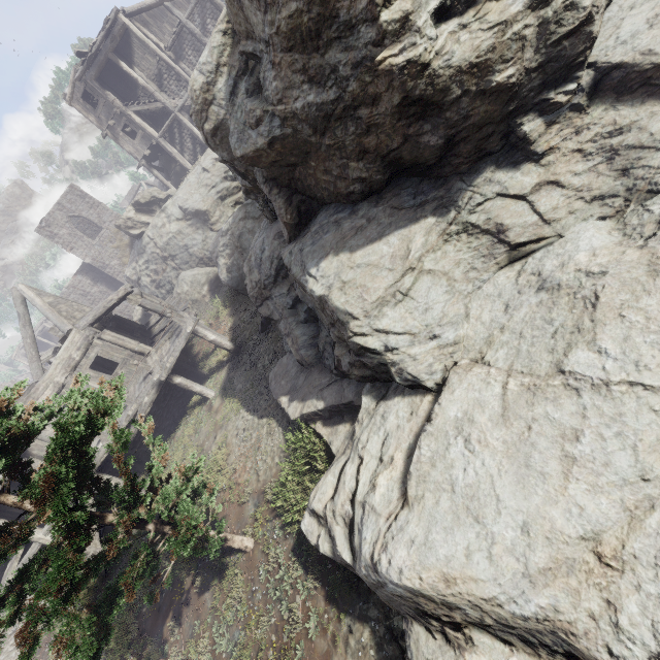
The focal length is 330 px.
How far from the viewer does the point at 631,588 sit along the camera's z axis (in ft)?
9.02

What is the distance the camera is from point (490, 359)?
14.3 feet

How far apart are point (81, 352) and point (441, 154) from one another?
1547 centimetres

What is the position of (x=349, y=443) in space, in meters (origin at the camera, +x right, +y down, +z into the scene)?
(0.34, 2.02, 5.84)

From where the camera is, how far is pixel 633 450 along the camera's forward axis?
10.00ft

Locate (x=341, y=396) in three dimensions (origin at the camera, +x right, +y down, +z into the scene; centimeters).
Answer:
(25, 139, 689)

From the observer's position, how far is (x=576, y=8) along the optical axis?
3.79 m

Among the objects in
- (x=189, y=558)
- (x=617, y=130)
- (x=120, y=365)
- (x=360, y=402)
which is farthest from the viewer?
(x=120, y=365)

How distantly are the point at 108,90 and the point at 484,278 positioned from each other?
31.8 meters

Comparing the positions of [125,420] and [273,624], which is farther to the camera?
[125,420]

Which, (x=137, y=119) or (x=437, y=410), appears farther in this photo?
(x=137, y=119)

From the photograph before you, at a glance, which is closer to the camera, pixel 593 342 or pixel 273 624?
pixel 593 342

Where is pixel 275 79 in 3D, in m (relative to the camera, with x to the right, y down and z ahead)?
(-0.79, -3.64, 4.80)

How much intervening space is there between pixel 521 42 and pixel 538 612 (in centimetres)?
607

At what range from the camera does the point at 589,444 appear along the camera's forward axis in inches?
126

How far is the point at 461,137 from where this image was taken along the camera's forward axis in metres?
4.66

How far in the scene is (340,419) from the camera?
7035mm

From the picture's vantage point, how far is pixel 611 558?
113 inches

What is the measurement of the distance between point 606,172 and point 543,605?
16.5 feet

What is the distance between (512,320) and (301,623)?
6.59 m

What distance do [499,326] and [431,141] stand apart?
276 cm

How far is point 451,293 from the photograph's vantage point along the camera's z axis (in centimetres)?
498

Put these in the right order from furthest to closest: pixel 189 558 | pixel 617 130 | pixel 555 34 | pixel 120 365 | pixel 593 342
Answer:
1. pixel 120 365
2. pixel 189 558
3. pixel 617 130
4. pixel 555 34
5. pixel 593 342
